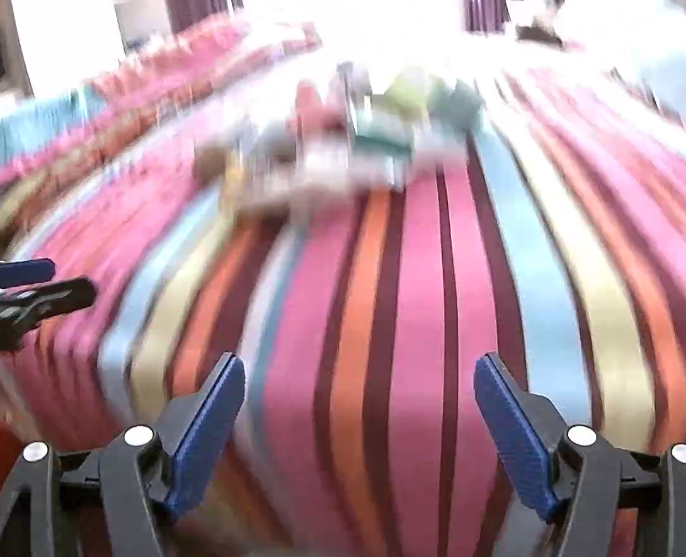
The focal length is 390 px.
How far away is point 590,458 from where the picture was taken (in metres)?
0.061

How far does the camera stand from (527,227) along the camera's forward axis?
0.801ft

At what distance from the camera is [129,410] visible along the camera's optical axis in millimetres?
230

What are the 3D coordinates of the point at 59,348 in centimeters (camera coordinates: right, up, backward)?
(-22.5, -5.8, -24.3)

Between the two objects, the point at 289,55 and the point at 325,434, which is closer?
the point at 325,434

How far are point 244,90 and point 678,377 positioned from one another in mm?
931

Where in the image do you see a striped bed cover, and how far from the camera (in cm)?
(417, 287), 21.9 cm

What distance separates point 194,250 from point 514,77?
2.187 ft

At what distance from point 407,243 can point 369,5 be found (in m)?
2.866

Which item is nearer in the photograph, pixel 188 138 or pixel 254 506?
pixel 254 506

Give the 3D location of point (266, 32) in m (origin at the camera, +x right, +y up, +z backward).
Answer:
(-0.258, 0.783, -1.044)

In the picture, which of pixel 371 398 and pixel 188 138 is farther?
pixel 188 138

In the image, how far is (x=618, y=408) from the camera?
0.468ft

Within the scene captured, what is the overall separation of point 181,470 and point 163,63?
3.198 feet

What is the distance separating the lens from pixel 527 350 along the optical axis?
0.175 meters

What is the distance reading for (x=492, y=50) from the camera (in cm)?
95.5

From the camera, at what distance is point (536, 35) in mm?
1027

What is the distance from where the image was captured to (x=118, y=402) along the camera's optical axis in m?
0.232
